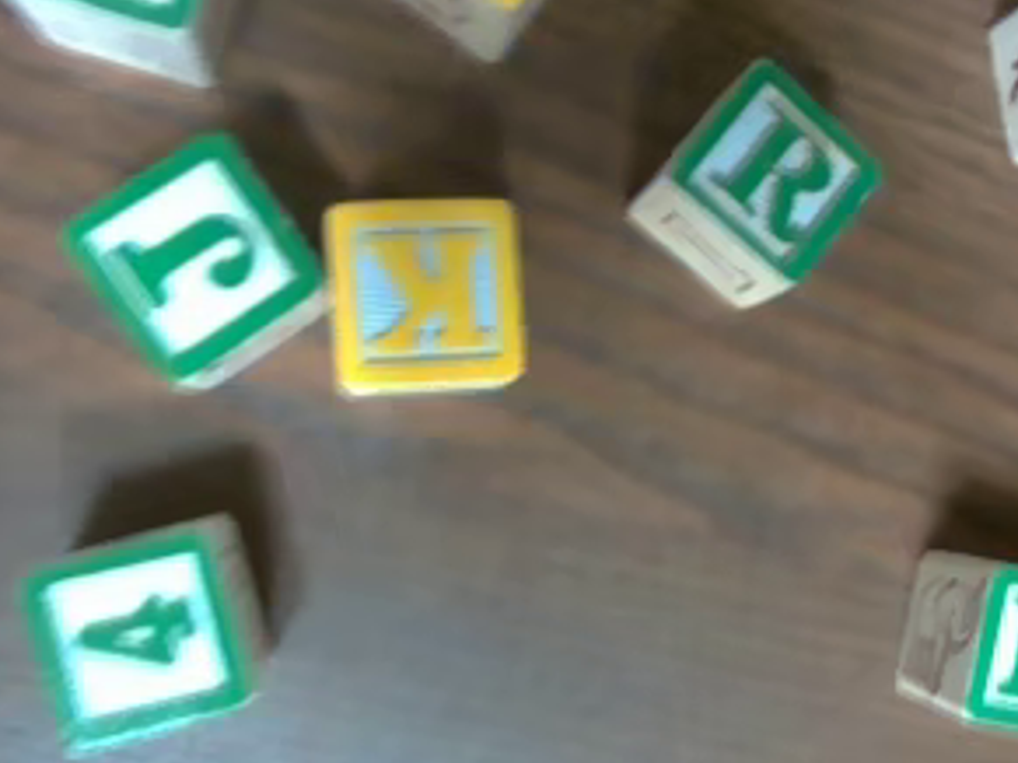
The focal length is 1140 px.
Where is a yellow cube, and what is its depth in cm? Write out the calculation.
Location: (425, 257)
Edges: (421, 200), (428, 389)
Apparent span = √((428 − 421)² + (389 − 200)²) = 189 px
Actual span ≈ 3.1 cm
Depth = focal length × actual span / apparent span = 1140 × 3.1 / 189 = 18.7 cm
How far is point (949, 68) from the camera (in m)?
0.235
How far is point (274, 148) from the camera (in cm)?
20.9
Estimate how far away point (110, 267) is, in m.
0.177
